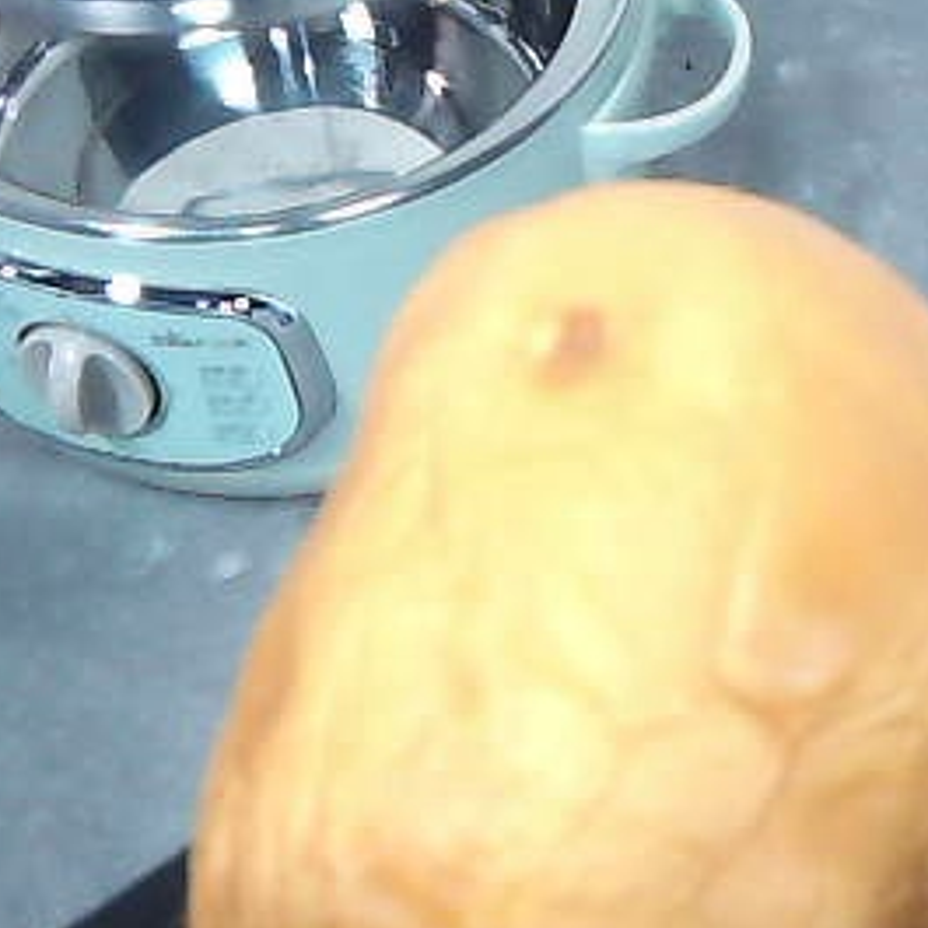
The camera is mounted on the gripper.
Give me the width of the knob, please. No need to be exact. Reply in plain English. Around 0.04 m, I'd say.
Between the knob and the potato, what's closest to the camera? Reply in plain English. It looks like the potato is nearer.
